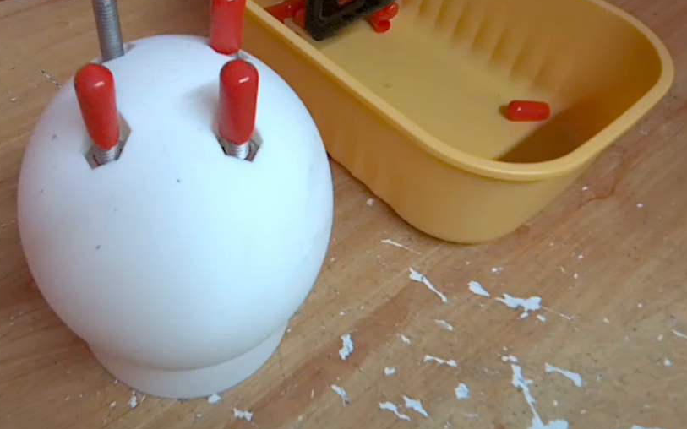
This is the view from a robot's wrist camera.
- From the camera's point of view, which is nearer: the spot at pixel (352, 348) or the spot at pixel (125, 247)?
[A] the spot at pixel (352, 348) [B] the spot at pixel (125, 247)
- B
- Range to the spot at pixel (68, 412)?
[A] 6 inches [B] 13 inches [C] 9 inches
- C
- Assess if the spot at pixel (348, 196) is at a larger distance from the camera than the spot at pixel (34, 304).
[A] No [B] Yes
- B
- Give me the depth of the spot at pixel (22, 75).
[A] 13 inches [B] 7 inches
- A
